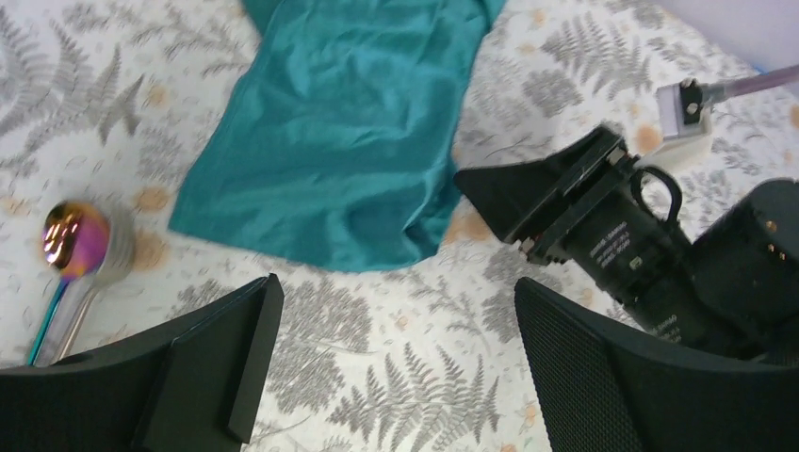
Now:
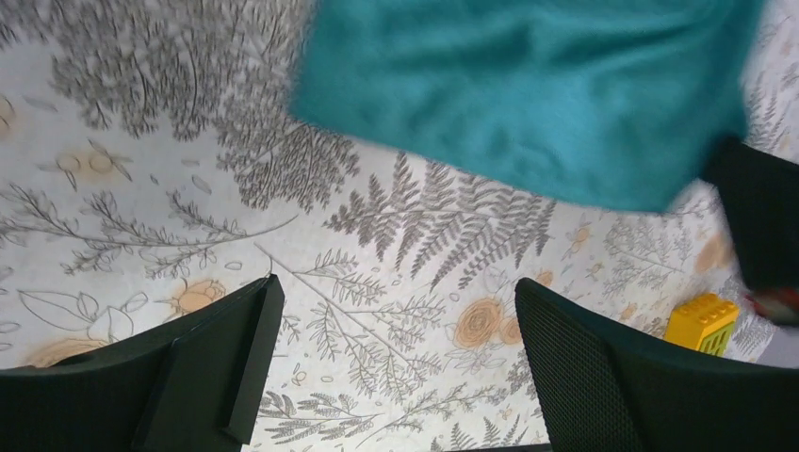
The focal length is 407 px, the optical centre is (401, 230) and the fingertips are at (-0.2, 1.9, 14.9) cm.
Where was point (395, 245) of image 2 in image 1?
[376, 430]
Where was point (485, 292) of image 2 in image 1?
out of view
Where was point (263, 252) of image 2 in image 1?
[292, 440]
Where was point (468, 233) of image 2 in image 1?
[428, 417]
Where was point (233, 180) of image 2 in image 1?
[274, 397]
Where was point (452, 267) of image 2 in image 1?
[422, 445]
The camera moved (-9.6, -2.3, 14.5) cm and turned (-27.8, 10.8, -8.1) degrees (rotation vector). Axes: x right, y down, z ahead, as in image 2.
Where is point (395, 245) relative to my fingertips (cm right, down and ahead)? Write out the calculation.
Match in image 1: (376, 430)
Lens distortion: small
Without the rotation = (376, 430) rotated by (27.8, -10.8, 8.1) degrees = (290, 211)
Parallax in x = 290 - 395 = -105 px
Pixels from centre = 290 - 401 = -111 px
Depth = (focal length * move right - pixels from centre * move ahead) / parallax = (407 * (-9.6) - (-111) * 14.5) / (-105) = (-3907.2 - (-1609.5)) / (-105) = -2297.7 / (-105) = 21.9 cm
Right of the camera = (x - centre x) * depth / focal length = (395 - 401) * 21.9 / 407 = -0.3 cm
Down from the camera = (y - centre y) * depth / focal length = (245 - 230) * 21.9 / 407 = 0.8 cm
From the fingertips = (right, down, depth) - fingertips = (-0.3, 0.8, 21.9) - (-0.2, 1.9, 14.9) = (-0.1, -1.1, 7.0) cm
Between the fingers? no
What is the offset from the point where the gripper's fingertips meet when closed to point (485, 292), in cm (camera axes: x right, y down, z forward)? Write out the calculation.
Match in image 1: out of view, so can't triangulate
Depth by eye ~ 26.5 cm
Right of the camera = (x - centre x) * depth / focal length = (485 - 401) * 26.5 / 407 = 5.5 cm
Down from the camera = (y - centre y) * depth / focal length = (292 - 230) * 26.5 / 407 = 4.0 cm
From the fingertips = (right, down, depth) - fingertips = (5.5, 4.0, 26.5) - (-0.2, 1.9, 14.9) = (5.7, 2.1, 11.6) cm
Between the fingers? no
